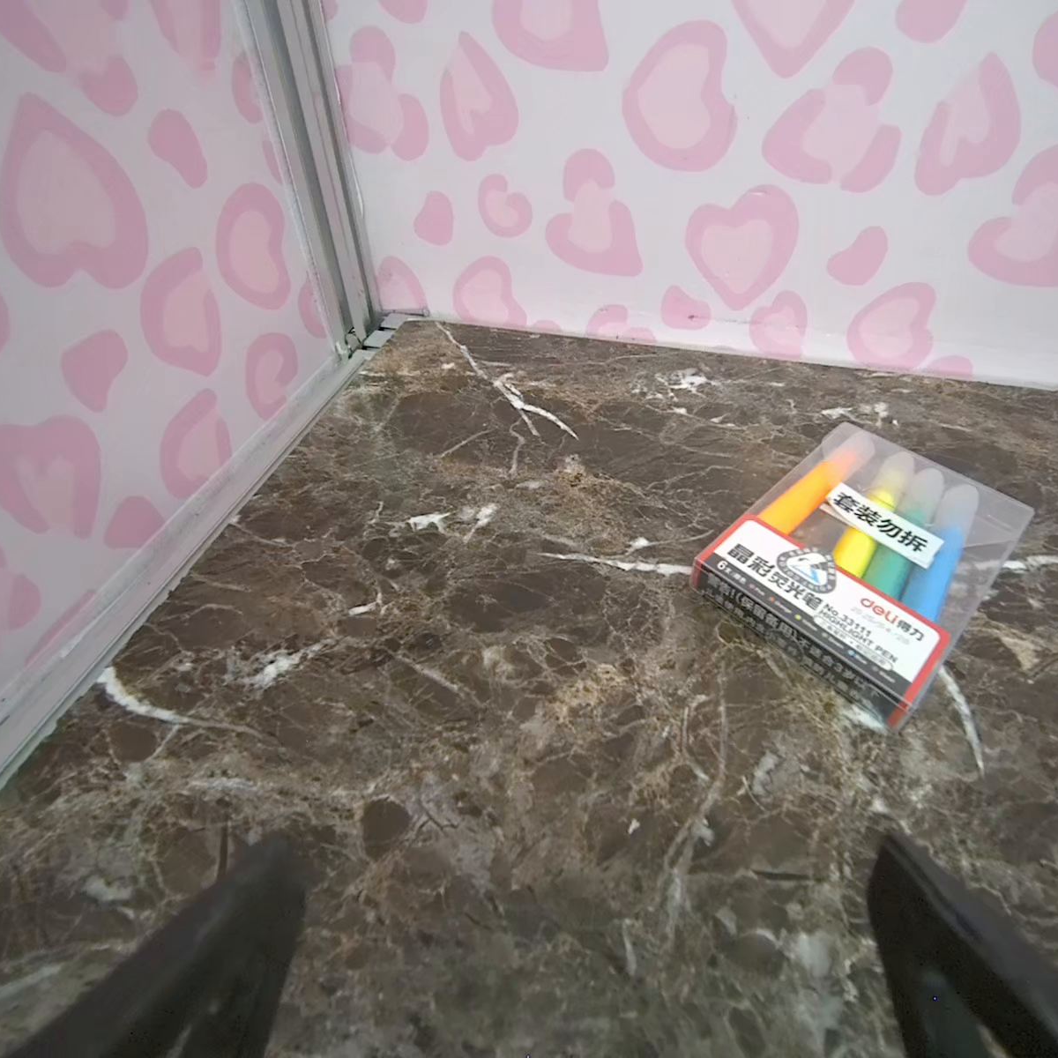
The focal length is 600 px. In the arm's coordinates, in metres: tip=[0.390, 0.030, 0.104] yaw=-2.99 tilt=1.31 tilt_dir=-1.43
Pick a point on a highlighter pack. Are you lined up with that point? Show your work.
Highlighter pack: at (858, 563)
Going straight down, the gripper lands at: (568, 1022)
Error right in the picture ~ 0.123 m
Error up in the picture ~ 0.141 m
Picture right, in the arm's axes = (cos(yaw), sin(yaw)) = (cos(-2.99), sin(-2.99)) = (-0.989, -0.151)
Picture up, in the arm's axes = (-sin(yaw), cos(yaw)) = (0.151, -0.989)
Move = error right * picture right + error up * picture up = 0.123 * (-0.989, -0.151) + 0.141 * (0.151, -0.989) = (-0.100, -0.158) m
Goal = tip + move = (0.390, 0.030) + (-0.100, -0.158) = (0.290, -0.128) m
Distance to move = sqrt((-0.100)**2 + (-0.158)**2) = 0.187 m
Lined up (within 0.02 m)? 0.187 >= 0.02, so no
